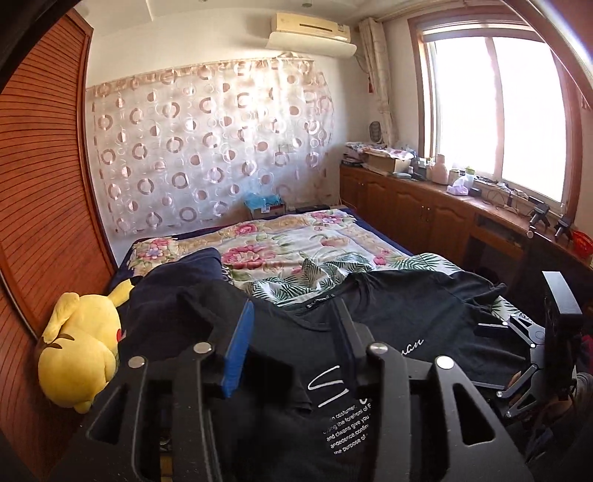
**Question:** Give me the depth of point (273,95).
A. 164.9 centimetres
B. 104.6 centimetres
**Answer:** A

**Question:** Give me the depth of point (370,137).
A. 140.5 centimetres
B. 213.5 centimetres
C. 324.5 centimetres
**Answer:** B

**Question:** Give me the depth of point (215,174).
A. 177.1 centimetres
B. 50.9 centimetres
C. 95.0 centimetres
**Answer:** A

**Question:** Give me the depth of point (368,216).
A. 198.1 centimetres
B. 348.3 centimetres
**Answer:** A

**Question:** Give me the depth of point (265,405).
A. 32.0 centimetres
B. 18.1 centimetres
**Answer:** B

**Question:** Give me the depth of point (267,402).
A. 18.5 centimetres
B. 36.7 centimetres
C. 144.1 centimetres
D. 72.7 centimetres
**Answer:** A

